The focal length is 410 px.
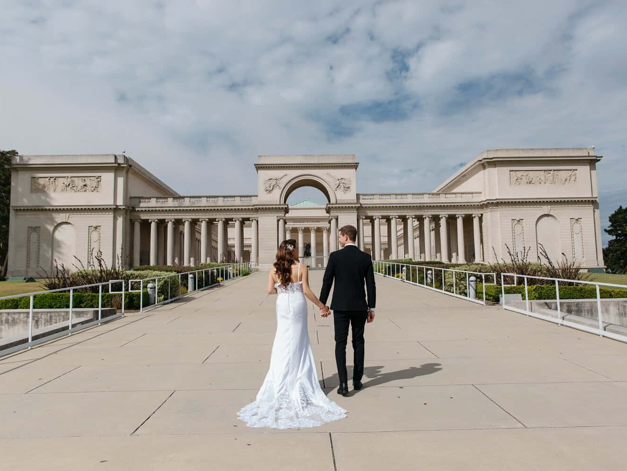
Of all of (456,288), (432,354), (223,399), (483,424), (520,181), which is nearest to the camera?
(483,424)

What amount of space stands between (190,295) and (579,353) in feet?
51.1

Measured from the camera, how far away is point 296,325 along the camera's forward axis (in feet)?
15.7

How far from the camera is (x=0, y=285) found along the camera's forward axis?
3329cm

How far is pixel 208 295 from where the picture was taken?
730 inches

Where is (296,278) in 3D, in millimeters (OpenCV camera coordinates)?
(-205, 510, 4888)

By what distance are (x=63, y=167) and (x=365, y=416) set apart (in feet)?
165

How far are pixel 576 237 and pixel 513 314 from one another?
40998 millimetres

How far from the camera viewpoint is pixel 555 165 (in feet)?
151

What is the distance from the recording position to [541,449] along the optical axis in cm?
335

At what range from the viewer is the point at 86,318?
1076cm

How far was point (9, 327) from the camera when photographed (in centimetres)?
1195

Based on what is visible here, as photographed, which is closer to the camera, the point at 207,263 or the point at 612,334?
the point at 612,334

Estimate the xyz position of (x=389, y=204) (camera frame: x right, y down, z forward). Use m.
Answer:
(9.08, -3.68, 49.37)

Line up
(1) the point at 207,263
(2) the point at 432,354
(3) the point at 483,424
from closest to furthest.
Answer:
(3) the point at 483,424 → (2) the point at 432,354 → (1) the point at 207,263

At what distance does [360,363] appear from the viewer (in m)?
5.08

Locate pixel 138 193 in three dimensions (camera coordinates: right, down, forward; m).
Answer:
(-21.59, -5.14, 51.26)

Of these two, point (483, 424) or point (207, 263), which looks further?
point (207, 263)

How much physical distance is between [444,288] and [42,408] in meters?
15.6

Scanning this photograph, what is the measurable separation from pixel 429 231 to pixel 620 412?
154 feet

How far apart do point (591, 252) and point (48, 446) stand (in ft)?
173

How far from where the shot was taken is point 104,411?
4427mm

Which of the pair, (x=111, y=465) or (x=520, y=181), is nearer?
(x=111, y=465)
